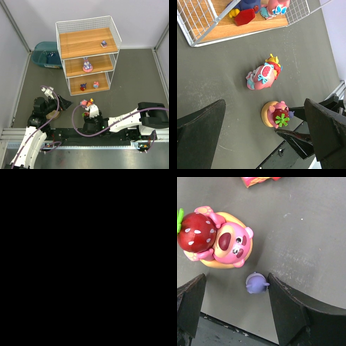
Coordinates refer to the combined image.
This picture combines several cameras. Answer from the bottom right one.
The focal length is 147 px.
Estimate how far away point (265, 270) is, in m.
0.153
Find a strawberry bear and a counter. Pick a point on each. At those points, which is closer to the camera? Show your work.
Strawberry bear: pixel (220, 241), depth ≈ 11.5 cm
Counter: pixel (307, 223), depth ≈ 15.1 cm
Depths: 11.5 < 15.1
Closer to the camera: strawberry bear
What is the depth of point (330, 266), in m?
0.151
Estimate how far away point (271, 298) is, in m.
0.133
